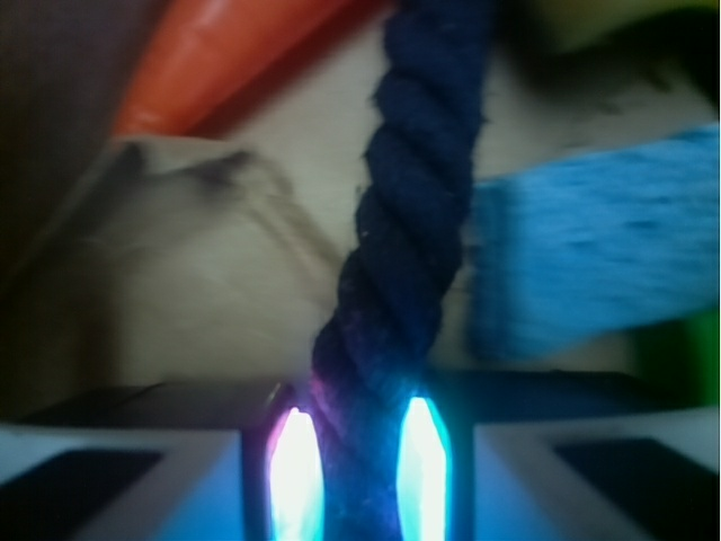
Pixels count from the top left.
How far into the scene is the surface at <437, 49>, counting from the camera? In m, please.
0.064 metres.
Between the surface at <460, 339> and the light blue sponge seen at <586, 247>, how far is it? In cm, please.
2.6 centimetres.
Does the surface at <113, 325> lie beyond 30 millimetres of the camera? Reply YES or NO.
YES.
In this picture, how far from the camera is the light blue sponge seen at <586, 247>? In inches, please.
2.1 inches.
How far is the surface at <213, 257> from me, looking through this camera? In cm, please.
6.8 centimetres.
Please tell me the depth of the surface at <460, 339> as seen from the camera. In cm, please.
6.7 centimetres.
